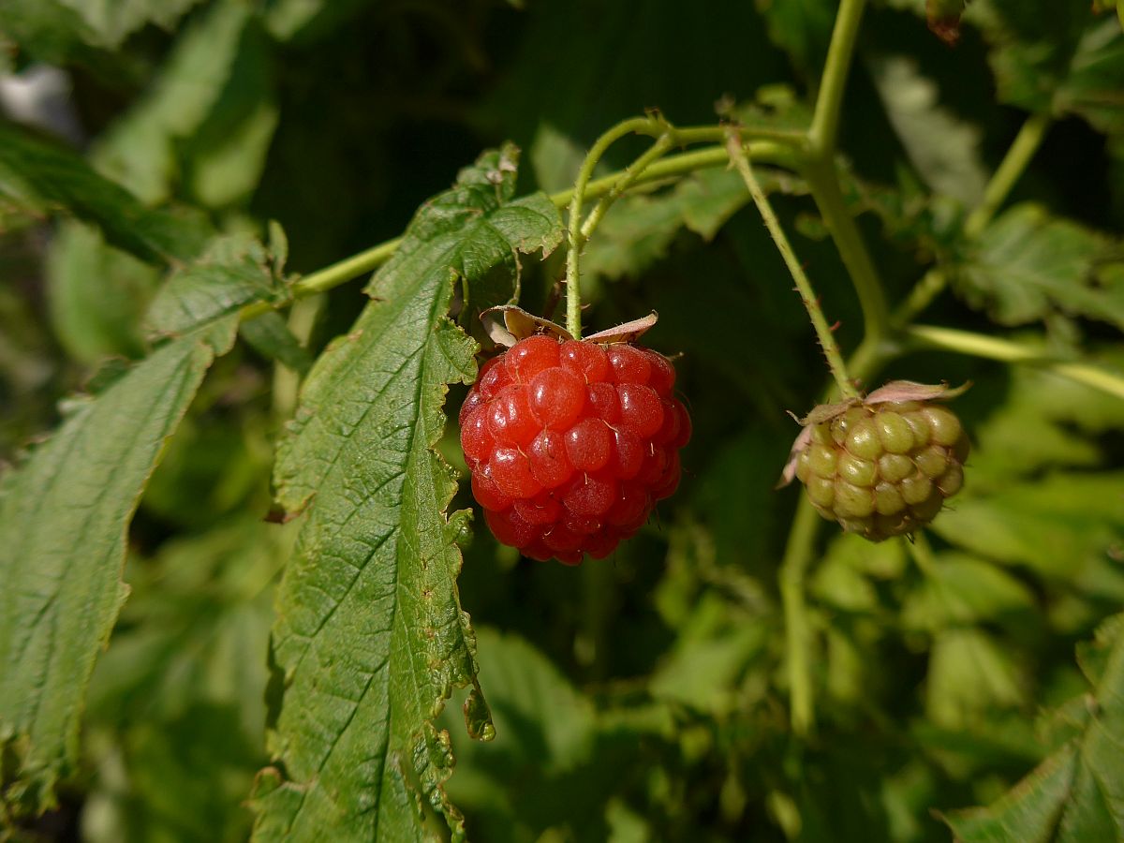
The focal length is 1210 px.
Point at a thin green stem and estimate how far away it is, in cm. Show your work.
Location: (563, 197)
Opposite edges: (240, 314), (788, 139)
Apparent span = sqrt((788 - 240)^2 + (314 - 139)^2) = 575 px
True span ≈ 5.1 cm
Distance from the camera = focal length * true span / apparent span = 1210 * 5.1 / 575 = 10.7 cm
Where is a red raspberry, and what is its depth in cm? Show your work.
Location: (571, 443)
Opposite edges: (490, 526), (661, 355)
Apparent span = sqrt((661 - 490)^2 + (526 - 355)^2) = 242 px
True span ≈ 1.8 cm
Distance from the camera = focal length * true span / apparent span = 1210 * 1.8 / 242 = 9.0 cm
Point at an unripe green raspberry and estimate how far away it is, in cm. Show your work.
Location: (881, 460)
Opposite edges: (787, 478), (965, 435)
Apparent span = sqrt((965 - 787)^2 + (478 - 435)^2) = 183 px
True span ≈ 1.4 cm
Distance from the camera = focal length * true span / apparent span = 1210 * 1.4 / 183 = 9.3 cm
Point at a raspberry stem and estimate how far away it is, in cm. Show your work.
Location: (791, 266)
Opposite edges: (729, 129), (854, 397)
Apparent span = sqrt((854 - 729)^2 + (397 - 129)^2) = 296 px
True span ≈ 2.3 cm
Distance from the camera = focal length * true span / apparent span = 1210 * 2.3 / 296 = 9.4 cm
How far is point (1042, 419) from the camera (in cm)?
15.3
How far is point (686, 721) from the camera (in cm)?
14.2
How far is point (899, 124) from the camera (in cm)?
14.5
